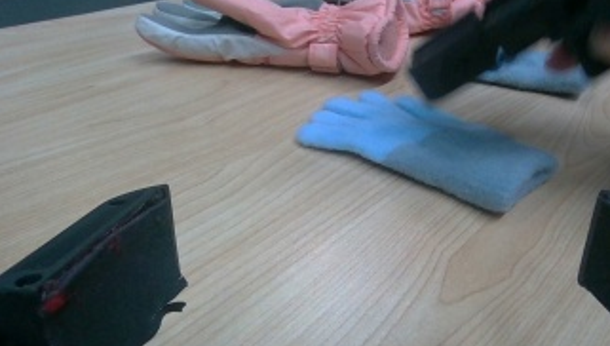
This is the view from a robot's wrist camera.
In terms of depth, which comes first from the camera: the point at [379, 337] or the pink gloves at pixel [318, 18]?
The point at [379, 337] is closer.
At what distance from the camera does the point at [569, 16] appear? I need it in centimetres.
Roughly 14.9 cm from the viewpoint.
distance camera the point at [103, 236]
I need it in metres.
0.070 m from the camera.
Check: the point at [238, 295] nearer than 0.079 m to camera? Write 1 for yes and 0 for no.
0
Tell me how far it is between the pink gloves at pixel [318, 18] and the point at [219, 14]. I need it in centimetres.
Looks like 7.7 cm.
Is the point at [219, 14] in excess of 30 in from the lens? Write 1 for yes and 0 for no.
0
